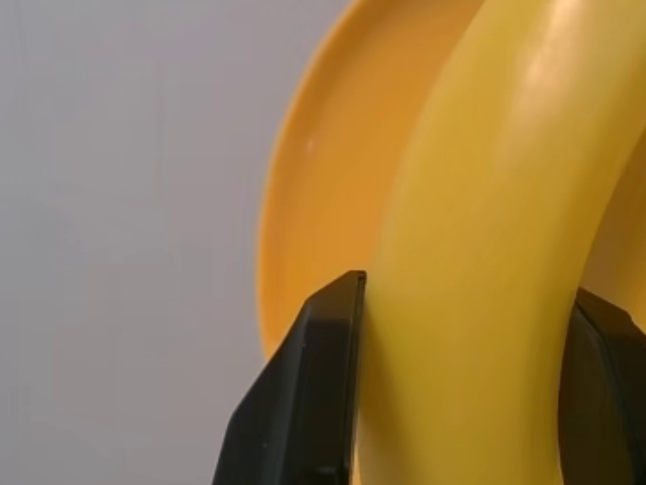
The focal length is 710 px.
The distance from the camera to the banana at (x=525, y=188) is 9 centimetres.
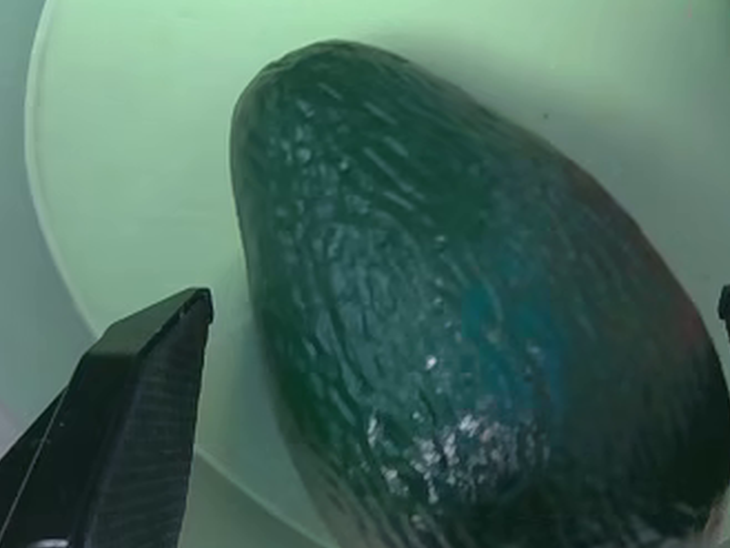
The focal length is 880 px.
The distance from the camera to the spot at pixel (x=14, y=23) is 15 centimetres.
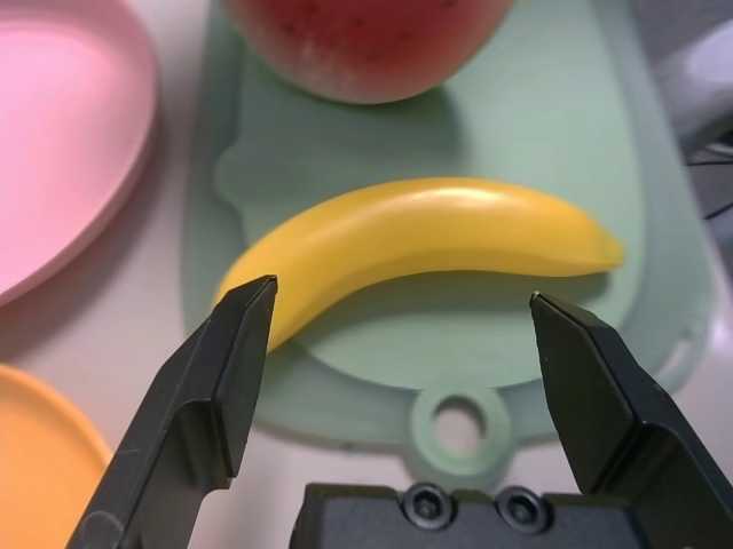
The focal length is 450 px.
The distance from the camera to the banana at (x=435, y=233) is 17 centimetres.
